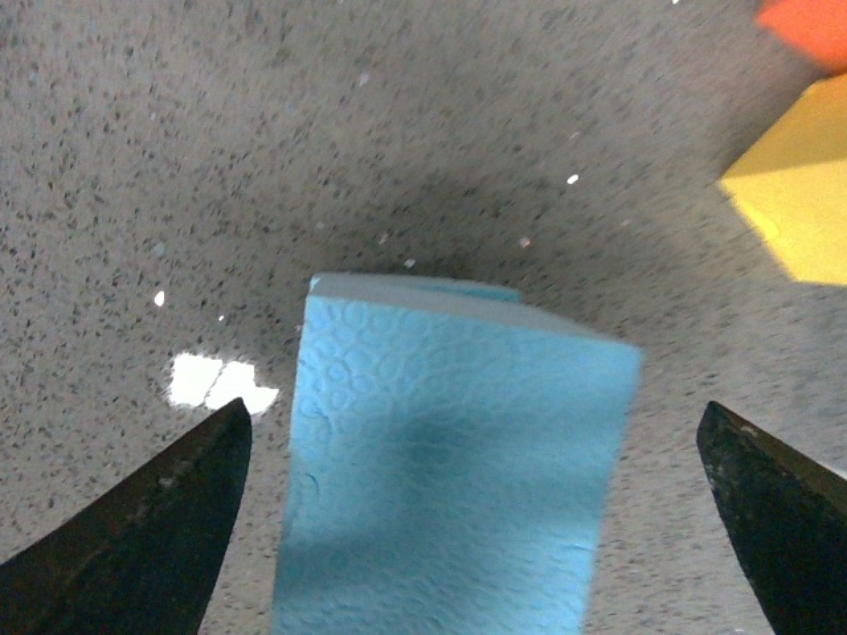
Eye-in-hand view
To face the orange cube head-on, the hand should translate 5.8 inches right and 2.6 inches up.
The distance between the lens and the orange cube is 8.3 inches.
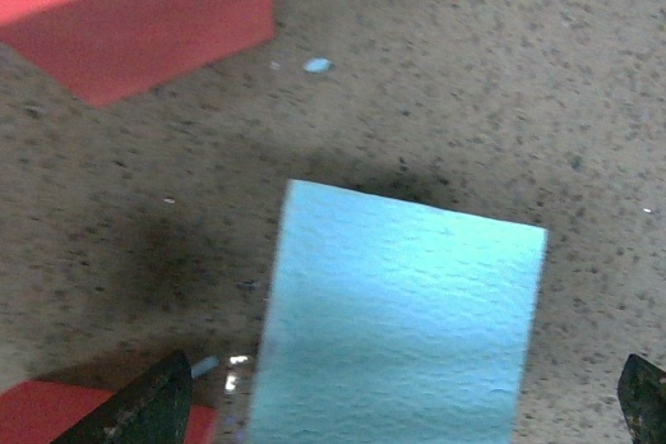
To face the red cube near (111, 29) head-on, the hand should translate 2.6 inches left and 2.3 inches up.
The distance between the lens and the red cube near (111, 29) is 4.6 inches.
